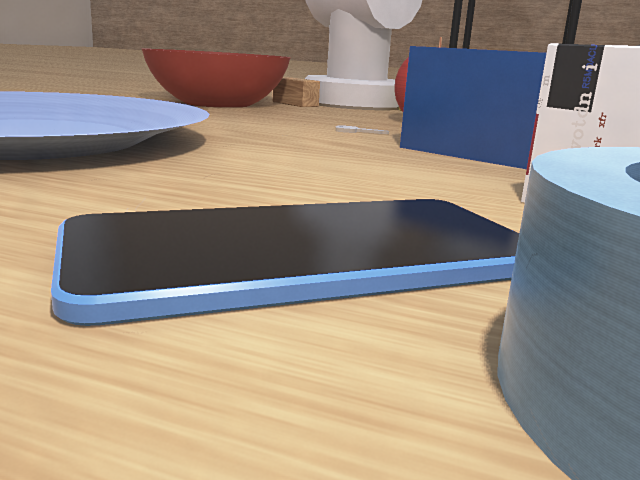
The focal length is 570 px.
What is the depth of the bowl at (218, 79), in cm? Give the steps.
Actual size ≈ 13.7 cm
Edge pixels: (153, 75), (278, 83)
Size in pixels = √((278 − 153)² + (83 − 75)²) = 125 px
Distance = focal length × actual size ÷ size in pixels = 570 × 13.7 ÷ 125 = 62.5 cm
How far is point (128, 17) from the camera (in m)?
3.685
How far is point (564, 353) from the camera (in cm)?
10.0
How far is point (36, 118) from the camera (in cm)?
45.1
